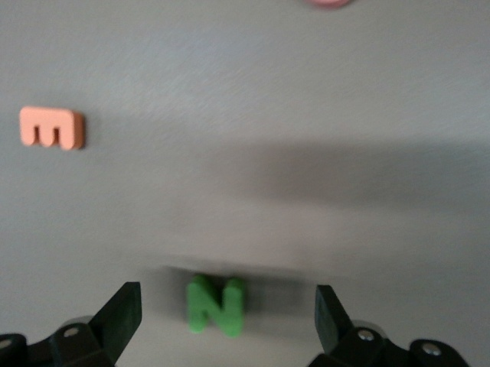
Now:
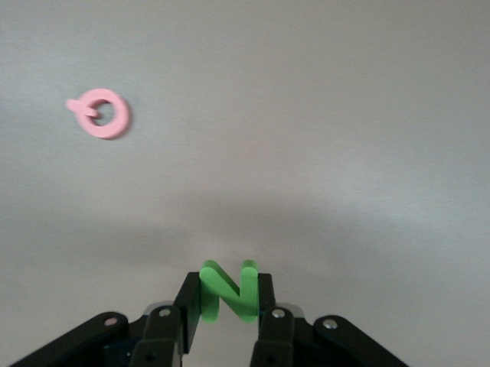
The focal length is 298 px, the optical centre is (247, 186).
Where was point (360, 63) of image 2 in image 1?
out of view
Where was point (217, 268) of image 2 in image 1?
moved
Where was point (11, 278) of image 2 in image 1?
[234, 233]
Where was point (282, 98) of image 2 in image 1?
out of view
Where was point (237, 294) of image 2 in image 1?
moved
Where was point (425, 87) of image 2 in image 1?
out of view
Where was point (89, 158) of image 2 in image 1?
[306, 48]
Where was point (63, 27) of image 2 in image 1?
out of view
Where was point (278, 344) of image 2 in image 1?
on the gripper
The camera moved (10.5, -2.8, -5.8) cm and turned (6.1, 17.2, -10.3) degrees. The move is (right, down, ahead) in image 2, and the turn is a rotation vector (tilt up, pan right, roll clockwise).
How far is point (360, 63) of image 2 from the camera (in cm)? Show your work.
In image 1: out of view, so can't triangulate
Depth by eye ≈ 22.7 cm
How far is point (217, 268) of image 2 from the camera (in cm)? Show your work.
In image 1: it moved, so can't triangulate
Depth by eye ≈ 15.3 cm
